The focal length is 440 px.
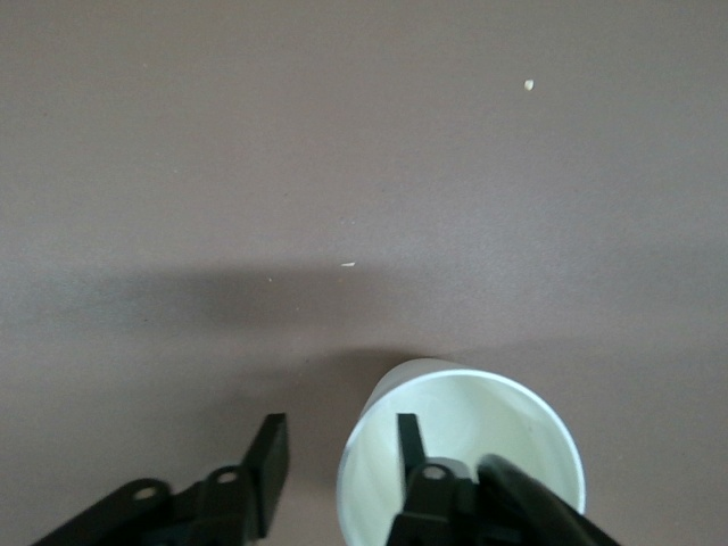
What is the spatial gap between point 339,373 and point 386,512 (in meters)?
0.07

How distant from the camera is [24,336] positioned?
21.5cm

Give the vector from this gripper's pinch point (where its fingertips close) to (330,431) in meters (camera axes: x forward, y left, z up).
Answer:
(0.050, 0.007, -0.016)

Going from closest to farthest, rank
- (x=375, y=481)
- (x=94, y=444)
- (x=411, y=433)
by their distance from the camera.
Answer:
1. (x=411, y=433)
2. (x=375, y=481)
3. (x=94, y=444)

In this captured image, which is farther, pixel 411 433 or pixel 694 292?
pixel 694 292

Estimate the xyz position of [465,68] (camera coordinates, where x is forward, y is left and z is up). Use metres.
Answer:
(0.218, -0.049, 0.103)

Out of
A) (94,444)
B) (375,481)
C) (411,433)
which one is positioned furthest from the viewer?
(94,444)

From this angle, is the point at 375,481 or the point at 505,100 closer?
the point at 375,481

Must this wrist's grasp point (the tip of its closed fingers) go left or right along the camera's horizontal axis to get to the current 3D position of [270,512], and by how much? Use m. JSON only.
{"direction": "left", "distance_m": 0.020}

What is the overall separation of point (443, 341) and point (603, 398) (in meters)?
0.08

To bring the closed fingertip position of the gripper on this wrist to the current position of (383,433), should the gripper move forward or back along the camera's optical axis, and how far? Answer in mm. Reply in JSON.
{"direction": "forward", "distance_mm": 41}

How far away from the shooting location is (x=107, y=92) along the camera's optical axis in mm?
218

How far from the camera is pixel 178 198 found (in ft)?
0.71

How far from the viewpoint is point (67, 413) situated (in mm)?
214

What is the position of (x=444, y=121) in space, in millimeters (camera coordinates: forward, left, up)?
(217, -38, 76)

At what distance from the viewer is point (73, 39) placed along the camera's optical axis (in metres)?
0.22

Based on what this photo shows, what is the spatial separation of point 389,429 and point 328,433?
0.03 metres

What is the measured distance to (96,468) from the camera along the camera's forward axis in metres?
0.21

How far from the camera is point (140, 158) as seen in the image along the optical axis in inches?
8.55

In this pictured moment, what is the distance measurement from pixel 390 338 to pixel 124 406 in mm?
135

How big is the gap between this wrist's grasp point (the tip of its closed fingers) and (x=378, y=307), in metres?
0.07

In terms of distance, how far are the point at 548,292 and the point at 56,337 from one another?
0.24m

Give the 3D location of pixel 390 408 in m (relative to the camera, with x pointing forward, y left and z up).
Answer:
(0.208, -0.011, -0.063)

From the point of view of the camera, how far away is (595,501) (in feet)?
0.70

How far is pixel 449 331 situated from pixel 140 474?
166 mm

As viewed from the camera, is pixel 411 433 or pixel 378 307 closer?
pixel 411 433

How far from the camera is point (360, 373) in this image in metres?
0.21
